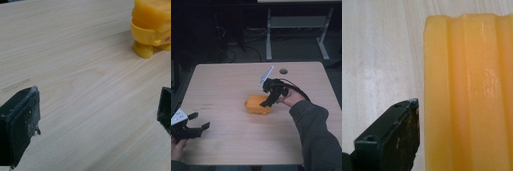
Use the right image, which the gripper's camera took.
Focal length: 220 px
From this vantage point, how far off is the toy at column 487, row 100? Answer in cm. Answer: 11.8
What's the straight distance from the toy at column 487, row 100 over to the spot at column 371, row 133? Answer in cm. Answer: 7.0
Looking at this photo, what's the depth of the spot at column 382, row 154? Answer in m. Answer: 0.067
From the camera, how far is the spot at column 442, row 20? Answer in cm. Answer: 14.0
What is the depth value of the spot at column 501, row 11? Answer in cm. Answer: 22.9
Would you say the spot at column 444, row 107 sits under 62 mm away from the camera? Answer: no
